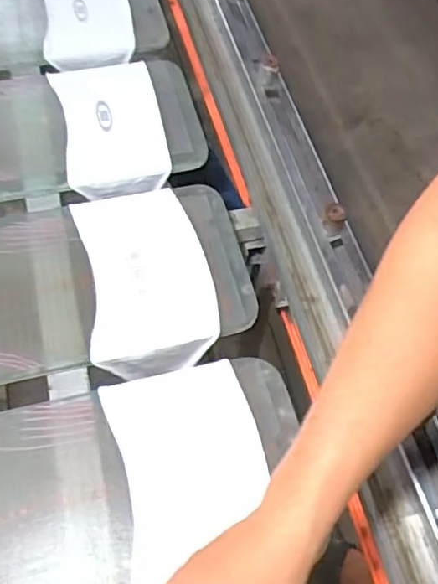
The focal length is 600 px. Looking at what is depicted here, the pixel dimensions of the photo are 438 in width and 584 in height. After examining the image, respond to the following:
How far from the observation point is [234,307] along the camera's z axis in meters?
0.645

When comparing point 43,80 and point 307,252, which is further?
point 43,80

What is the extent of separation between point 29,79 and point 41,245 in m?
0.285

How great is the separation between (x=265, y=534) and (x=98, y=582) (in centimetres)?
18.3

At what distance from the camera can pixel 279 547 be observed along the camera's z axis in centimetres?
39.2

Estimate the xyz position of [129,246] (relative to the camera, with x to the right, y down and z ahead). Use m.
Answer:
(-0.101, -0.051, 0.670)

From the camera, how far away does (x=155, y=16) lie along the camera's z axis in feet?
3.026

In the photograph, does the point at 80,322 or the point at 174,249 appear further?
the point at 174,249

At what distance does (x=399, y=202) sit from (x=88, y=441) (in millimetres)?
1448

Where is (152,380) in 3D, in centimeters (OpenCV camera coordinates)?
(-6.6, 8.9, 60.1)

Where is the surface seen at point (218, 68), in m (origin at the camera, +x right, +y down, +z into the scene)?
(-0.001, -0.315, 0.830)

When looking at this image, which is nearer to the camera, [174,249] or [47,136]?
[174,249]

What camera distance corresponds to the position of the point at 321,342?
0.623 metres

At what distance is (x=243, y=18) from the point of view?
2.844ft

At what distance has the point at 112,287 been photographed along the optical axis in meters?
0.642

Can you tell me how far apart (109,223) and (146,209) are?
0.047 m

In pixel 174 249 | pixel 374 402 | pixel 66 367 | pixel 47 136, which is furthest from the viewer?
pixel 47 136

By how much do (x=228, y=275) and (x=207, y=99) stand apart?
65.7 cm

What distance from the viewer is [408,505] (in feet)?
1.763

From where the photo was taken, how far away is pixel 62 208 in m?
0.698

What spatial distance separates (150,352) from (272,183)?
277mm

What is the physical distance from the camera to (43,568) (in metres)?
0.502

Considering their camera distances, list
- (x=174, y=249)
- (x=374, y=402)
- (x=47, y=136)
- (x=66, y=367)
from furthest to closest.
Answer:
(x=47, y=136) > (x=174, y=249) > (x=66, y=367) > (x=374, y=402)
